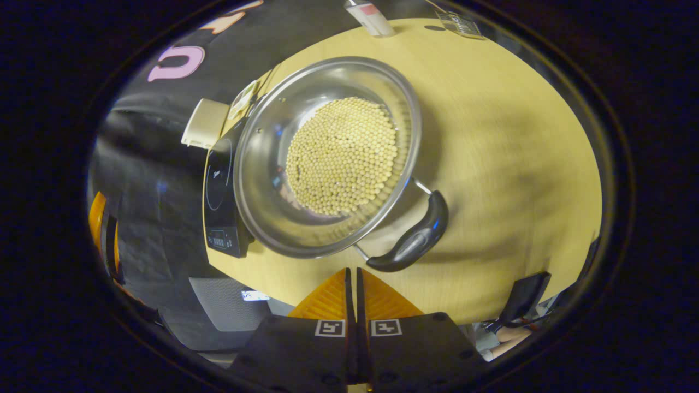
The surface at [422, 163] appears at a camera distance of 19 cm.
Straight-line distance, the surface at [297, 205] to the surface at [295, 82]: 23 cm.
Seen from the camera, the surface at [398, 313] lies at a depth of 7 cm.
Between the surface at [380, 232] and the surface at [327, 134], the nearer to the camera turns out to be the surface at [380, 232].
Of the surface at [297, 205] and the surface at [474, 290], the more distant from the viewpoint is the surface at [297, 205].
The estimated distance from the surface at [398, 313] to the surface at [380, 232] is 14 cm.
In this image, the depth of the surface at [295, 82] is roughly 22 cm.
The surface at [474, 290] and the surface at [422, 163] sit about 19 cm from each other.
